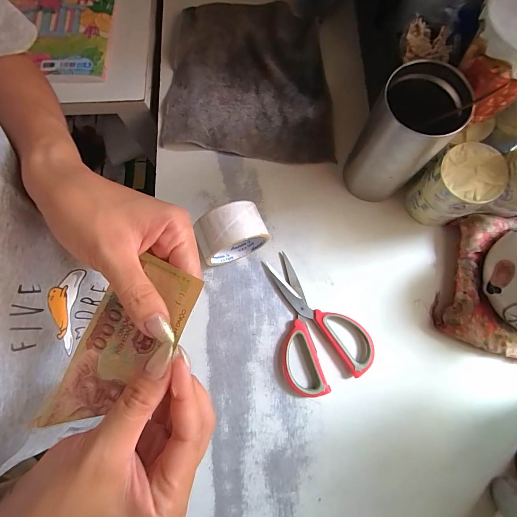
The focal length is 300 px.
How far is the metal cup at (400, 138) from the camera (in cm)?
37.4
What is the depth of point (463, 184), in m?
0.361
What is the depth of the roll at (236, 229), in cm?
38.6
